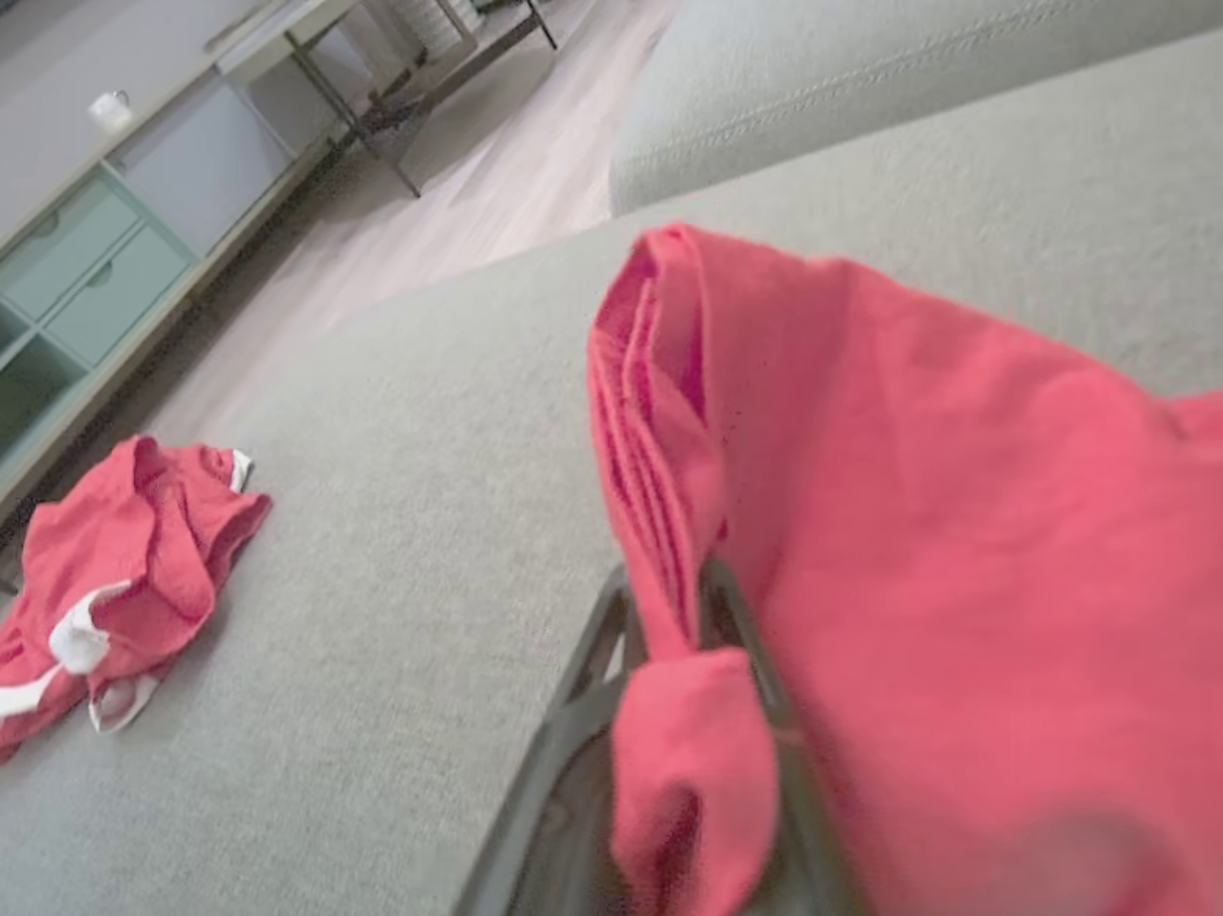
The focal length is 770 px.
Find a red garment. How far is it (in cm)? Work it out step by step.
Pixel: (131, 548)
Edge pixels: (26, 738), (186, 448)
Apparent span = √((186 - 26)² + (738 - 448)²) = 331 px
Actual span ≈ 15.9 cm
Distance from the camera = focal length × actual span / apparent span = 770 × 15.9 / 331 = 37.0 cm
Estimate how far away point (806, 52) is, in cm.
48.5
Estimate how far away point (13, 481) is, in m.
1.696
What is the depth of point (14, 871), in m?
0.323
